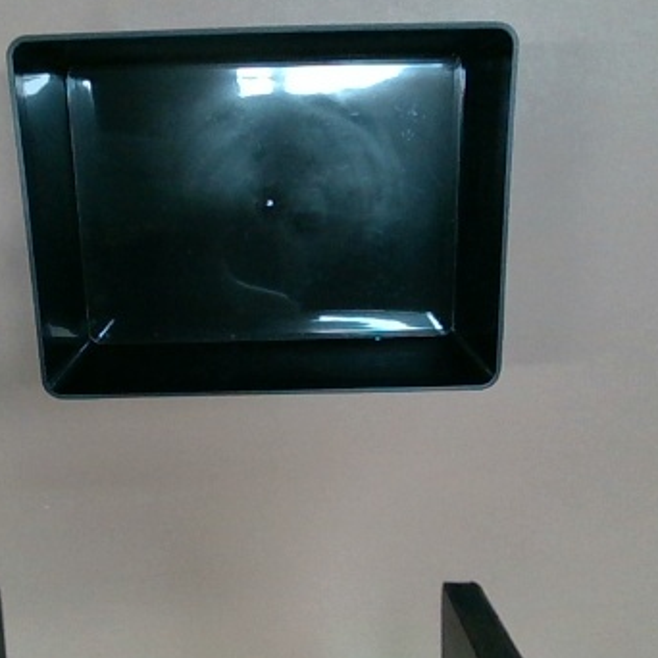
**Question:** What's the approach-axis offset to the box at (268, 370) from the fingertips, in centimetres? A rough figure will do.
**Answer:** 39 cm

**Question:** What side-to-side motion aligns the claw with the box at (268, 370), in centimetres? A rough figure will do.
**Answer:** right by 1 cm

